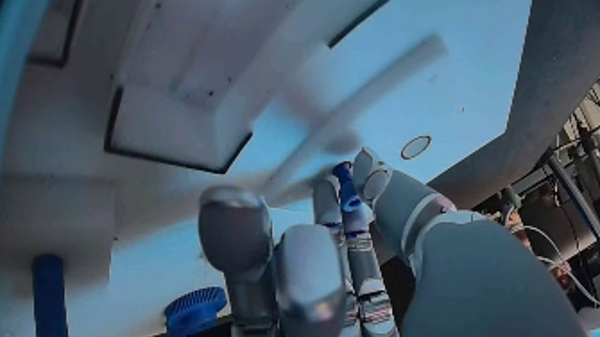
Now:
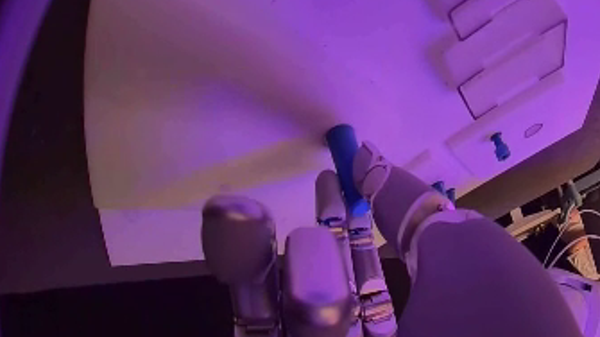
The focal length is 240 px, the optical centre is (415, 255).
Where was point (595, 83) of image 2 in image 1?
[519, 63]
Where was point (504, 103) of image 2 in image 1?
[326, 113]
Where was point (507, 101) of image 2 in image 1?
[333, 109]
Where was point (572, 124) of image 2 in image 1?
[490, 129]
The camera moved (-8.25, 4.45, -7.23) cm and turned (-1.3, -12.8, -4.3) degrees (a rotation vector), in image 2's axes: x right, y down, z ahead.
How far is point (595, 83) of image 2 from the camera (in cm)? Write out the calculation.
In image 1: (519, 63)
Lens distortion: too large to triangulate
Depth by eye: about 18.0 cm
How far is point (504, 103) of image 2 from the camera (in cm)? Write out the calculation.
In image 1: (326, 113)
Lens distortion: too large to triangulate
Depth by eye: about 16.7 cm
